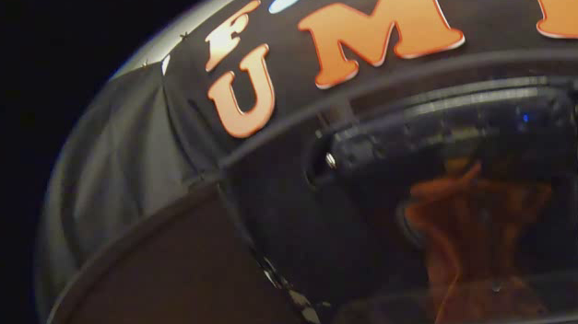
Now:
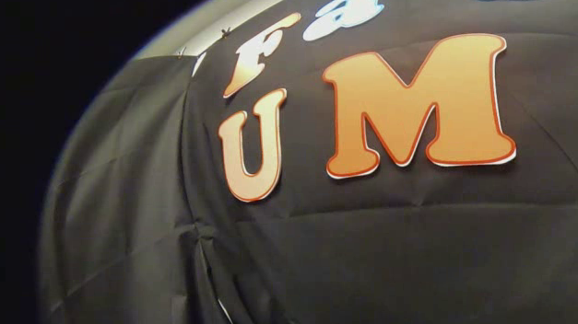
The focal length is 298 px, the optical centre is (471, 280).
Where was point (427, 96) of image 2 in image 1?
[387, 18]
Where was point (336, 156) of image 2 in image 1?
[321, 73]
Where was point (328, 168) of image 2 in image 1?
[317, 82]
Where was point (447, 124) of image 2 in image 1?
[407, 32]
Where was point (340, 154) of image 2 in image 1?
[325, 70]
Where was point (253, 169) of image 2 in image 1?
[248, 108]
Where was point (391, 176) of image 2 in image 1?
[369, 74]
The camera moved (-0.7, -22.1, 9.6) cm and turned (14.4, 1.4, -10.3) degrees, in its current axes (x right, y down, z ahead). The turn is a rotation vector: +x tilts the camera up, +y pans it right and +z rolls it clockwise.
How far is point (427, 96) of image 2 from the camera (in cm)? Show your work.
Same point in image 1: (387, 18)
Lens distortion: too large to triangulate
Depth by eye ≈ 44.6 cm
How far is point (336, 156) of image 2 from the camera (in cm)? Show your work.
Same point in image 1: (321, 73)
Lens distortion: too large to triangulate
Depth by eye ≈ 51.9 cm
